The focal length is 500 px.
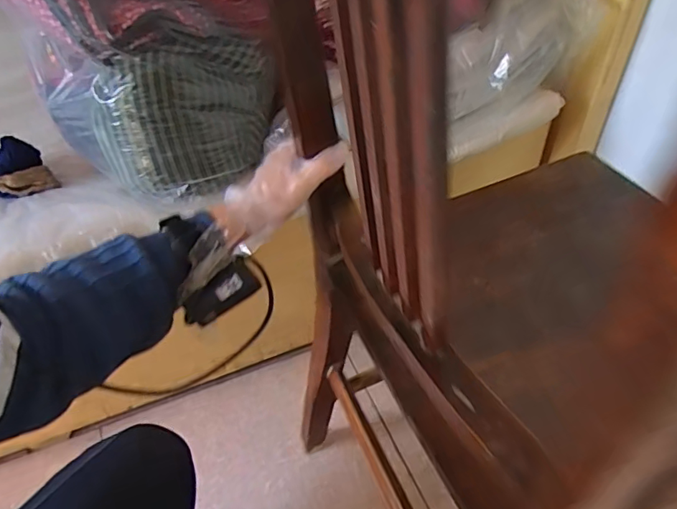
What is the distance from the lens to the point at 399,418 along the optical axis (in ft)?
3.042

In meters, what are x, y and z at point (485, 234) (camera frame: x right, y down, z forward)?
(0.175, -0.025, 0.607)

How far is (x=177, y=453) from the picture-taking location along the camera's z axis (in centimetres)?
65.3

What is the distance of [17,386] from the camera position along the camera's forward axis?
34.7 cm

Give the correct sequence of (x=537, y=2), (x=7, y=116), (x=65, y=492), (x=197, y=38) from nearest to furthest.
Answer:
1. (x=65, y=492)
2. (x=197, y=38)
3. (x=537, y=2)
4. (x=7, y=116)

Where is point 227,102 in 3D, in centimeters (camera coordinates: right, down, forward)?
(-15.4, -21.0, 67.9)

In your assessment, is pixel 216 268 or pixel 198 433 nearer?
pixel 216 268

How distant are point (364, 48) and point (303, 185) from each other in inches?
9.17

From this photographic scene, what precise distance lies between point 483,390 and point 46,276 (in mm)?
347

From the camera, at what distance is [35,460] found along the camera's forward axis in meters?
0.897

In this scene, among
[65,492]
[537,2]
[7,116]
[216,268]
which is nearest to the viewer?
[216,268]

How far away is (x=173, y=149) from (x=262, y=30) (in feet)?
0.663

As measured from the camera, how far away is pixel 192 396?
0.964 m

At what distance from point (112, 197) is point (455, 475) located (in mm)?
561

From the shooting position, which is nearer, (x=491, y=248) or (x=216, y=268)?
(x=216, y=268)

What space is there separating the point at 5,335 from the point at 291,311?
0.619 meters

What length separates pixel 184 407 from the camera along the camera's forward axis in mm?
946

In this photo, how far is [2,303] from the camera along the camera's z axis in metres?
0.363

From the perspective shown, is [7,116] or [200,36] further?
[7,116]

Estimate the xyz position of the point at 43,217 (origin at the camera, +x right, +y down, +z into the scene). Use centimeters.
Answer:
(-40.7, -5.1, 67.3)

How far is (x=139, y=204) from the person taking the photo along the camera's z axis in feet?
2.232

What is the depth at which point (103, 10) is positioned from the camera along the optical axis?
0.579 m

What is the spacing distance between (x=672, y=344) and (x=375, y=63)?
7.28 inches
